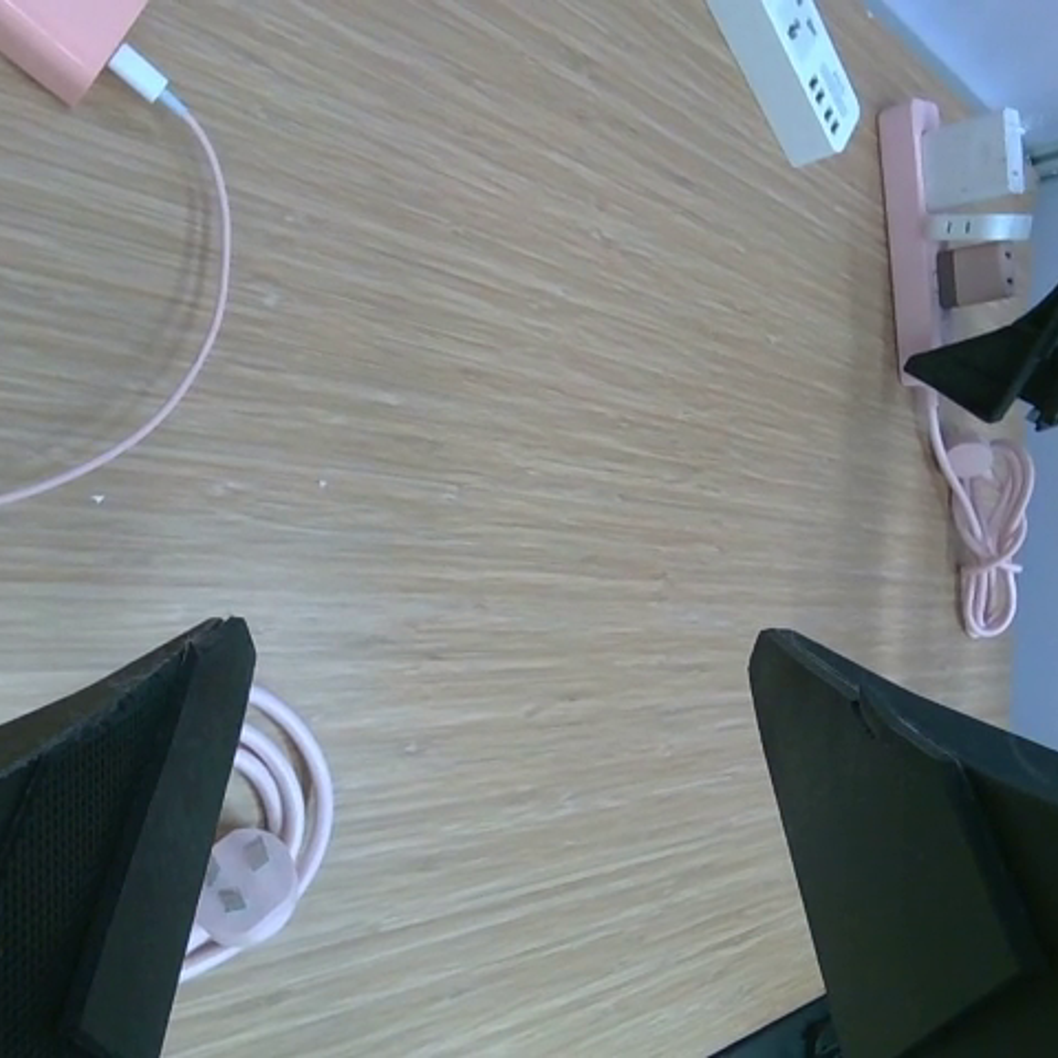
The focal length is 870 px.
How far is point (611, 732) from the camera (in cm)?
44.8
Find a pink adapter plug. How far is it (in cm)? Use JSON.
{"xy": [62, 42], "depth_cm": 25.0}
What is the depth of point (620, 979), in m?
0.458
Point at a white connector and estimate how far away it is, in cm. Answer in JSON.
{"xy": [776, 38], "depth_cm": 48.7}
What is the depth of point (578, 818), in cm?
43.4
